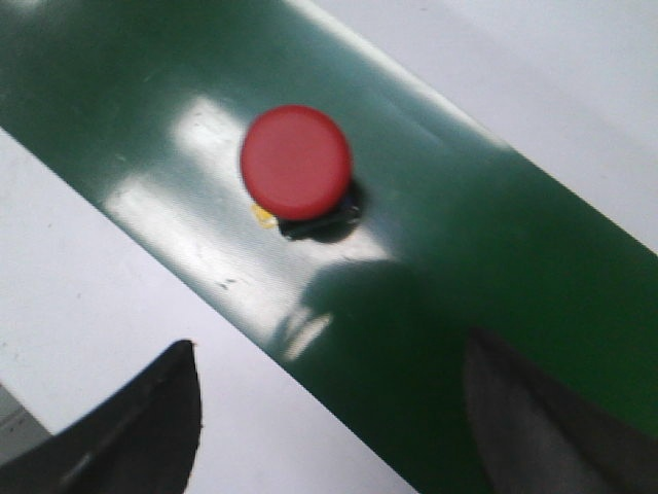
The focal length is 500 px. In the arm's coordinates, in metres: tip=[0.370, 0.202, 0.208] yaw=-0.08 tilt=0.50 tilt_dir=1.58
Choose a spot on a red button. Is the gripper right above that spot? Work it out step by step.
Red button: at (295, 162)
Going straight down, the gripper lands at: (350, 338)
Offset right in the picture ≈ -0.015 m
Offset up in the picture ≈ 0.064 m
Picture right, in the arm's axes = (cos(yaw), sin(yaw)) = (cos(-0.08), sin(-0.08)) = (0.997, -0.080)
Picture up, in the arm's axes = (-sin(yaw), cos(yaw)) = (0.080, 0.997)
Move = offset right · picture right + offset up · picture up = -0.015 · (0.997, -0.080) + 0.064 · (0.080, 0.997) = (-0.010, 0.065) m
New position = tip + move = (0.370, 0.202) + (-0.010, 0.065) = (0.360, 0.267) m
Distance to move = √((-0.010)² + 0.065²) = 0.066 m
Lined up (within 0.02 m)? 0.066 ≥ 0.02, so no
